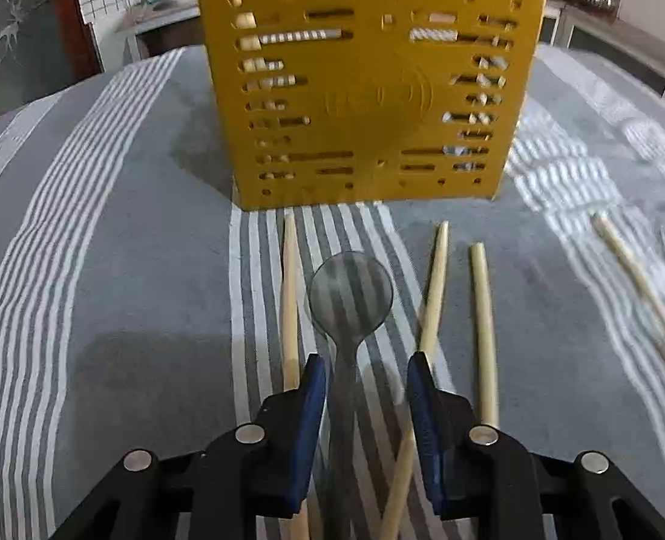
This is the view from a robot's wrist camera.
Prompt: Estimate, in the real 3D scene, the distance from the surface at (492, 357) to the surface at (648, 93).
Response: ~533 millimetres

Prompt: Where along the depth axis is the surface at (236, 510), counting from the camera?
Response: ~56 millimetres

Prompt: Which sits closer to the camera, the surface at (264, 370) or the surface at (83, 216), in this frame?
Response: The surface at (264, 370)

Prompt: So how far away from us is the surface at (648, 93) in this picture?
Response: ~348 millimetres

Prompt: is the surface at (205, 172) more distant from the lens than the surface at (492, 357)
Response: Yes

